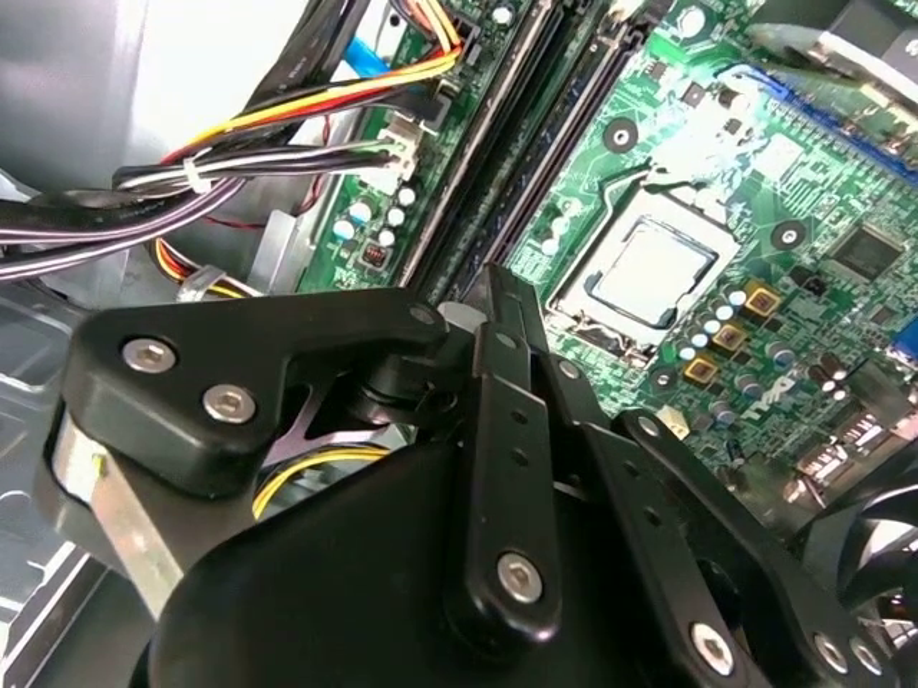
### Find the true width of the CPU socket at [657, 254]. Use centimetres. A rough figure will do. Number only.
5

